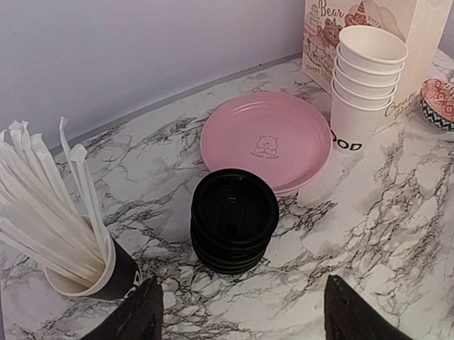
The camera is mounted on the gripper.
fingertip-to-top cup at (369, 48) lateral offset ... Right by 16.8 centimeters.
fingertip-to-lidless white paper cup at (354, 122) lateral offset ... Right by 15.1 centimeters.
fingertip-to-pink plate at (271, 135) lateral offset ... Right by 4.7 centimeters.
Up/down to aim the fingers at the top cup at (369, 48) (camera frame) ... Up.
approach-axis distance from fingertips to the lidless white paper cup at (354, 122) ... 27.0 centimeters.
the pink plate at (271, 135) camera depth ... 44.2 centimeters.
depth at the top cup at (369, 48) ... 32.1 centimeters.
